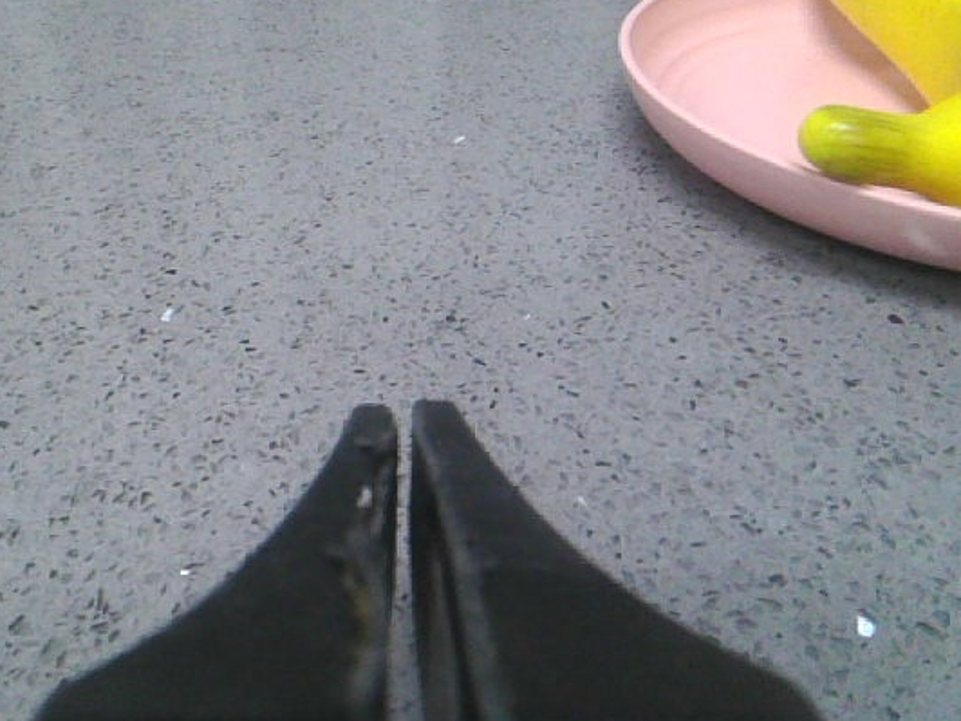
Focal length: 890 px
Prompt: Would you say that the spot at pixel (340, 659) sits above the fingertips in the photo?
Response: No.

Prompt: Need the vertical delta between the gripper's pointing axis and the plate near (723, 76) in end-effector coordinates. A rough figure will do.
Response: I'd say 0.02 meters up.

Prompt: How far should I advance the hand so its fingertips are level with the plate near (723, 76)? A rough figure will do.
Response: 0.23 meters from the fingertips.

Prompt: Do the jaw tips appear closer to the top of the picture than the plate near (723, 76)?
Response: No.

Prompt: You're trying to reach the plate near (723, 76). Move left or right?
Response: It's right for the plate near (723, 76).

